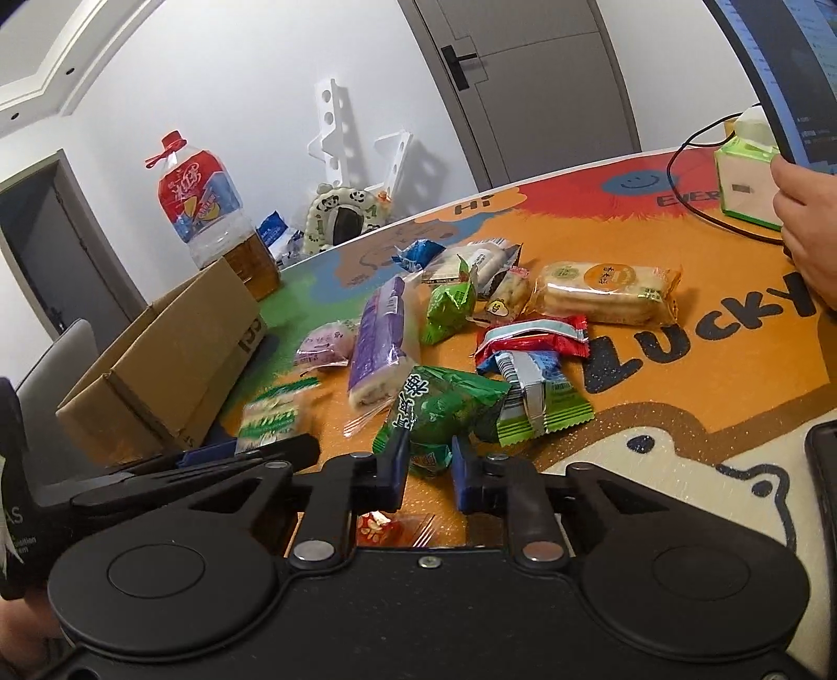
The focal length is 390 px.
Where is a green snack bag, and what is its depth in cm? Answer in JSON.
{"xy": [437, 405], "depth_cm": 14.4}
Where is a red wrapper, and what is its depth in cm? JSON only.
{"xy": [530, 341], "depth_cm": 20.3}
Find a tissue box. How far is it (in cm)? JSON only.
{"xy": [748, 187], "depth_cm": 21.1}
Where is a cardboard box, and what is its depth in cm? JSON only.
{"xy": [152, 395], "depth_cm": 23.5}
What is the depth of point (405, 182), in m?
1.82
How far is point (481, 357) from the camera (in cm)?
21.9
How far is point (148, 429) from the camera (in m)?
0.23
